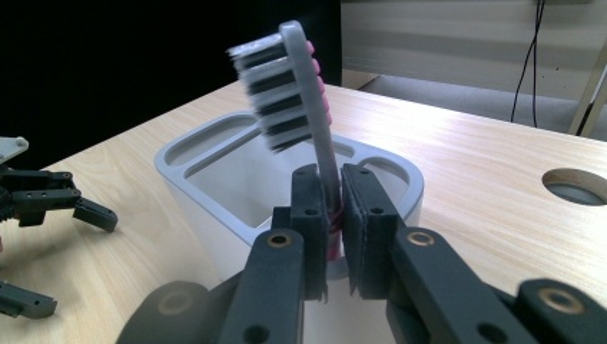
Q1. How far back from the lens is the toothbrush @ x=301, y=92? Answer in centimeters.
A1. 8.0 centimeters

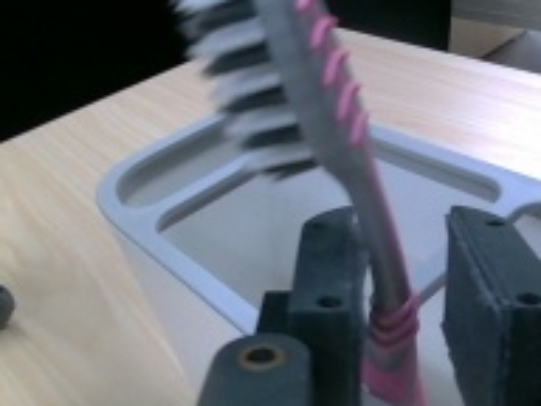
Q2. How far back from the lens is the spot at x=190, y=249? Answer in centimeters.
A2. 18.7 centimeters

